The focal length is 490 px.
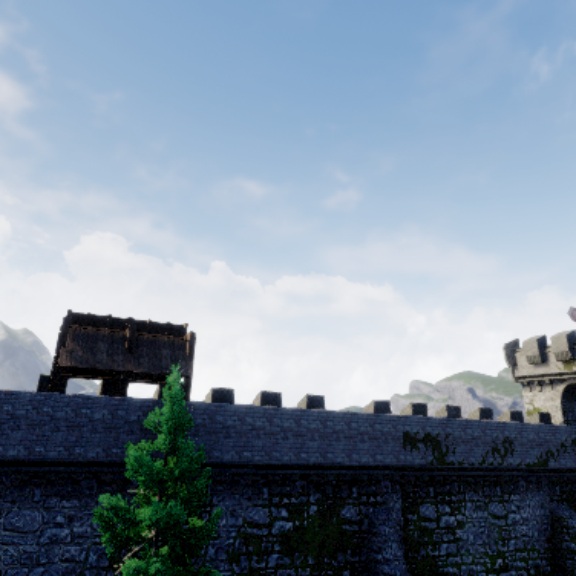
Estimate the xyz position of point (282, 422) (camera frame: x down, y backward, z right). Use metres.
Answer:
(6.39, -25.42, -0.35)

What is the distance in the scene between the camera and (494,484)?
31233mm

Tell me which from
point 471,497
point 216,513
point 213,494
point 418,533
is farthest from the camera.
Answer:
point 471,497

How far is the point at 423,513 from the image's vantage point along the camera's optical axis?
28565mm

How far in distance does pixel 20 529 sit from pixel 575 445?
32292 millimetres

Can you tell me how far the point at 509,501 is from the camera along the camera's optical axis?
103ft

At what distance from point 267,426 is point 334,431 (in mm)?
3811

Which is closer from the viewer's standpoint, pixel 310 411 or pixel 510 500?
pixel 310 411

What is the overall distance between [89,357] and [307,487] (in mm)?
12339

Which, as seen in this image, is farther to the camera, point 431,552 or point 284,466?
point 431,552

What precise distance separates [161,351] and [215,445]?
504cm

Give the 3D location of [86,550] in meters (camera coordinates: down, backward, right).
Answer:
(10.29, -20.94, -8.14)

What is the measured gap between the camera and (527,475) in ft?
105

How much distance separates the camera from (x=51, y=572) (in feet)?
66.5

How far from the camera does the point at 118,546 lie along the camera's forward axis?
15093mm

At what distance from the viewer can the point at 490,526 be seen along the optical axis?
30421mm

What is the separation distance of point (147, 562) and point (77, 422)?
29.3ft

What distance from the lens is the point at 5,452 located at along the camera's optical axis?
19.8 m

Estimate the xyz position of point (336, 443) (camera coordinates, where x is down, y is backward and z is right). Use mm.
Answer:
(7674, -26520, 2368)

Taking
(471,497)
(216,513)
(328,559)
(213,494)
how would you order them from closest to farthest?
(216,513) → (213,494) → (328,559) → (471,497)

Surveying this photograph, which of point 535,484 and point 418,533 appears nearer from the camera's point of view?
point 418,533

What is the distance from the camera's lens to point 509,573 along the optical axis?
99.2 ft

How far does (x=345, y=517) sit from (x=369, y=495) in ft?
5.83
